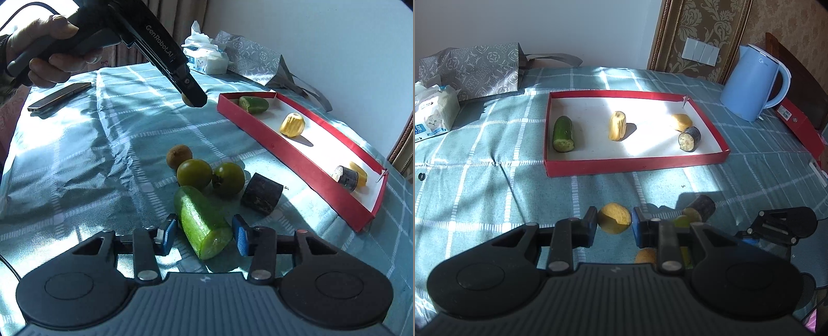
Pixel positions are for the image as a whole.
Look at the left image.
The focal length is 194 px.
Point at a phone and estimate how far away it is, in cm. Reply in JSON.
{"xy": [59, 96], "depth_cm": 30.9}
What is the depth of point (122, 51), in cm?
83.5
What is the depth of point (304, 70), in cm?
65.3
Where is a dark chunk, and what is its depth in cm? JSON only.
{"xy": [261, 193], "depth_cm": 17.6}
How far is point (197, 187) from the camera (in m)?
0.188
